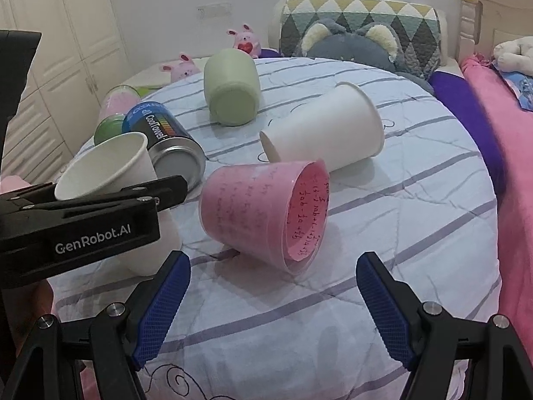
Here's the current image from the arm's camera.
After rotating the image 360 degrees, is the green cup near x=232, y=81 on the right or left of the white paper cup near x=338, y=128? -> left
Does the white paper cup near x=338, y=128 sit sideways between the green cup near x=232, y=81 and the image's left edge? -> no
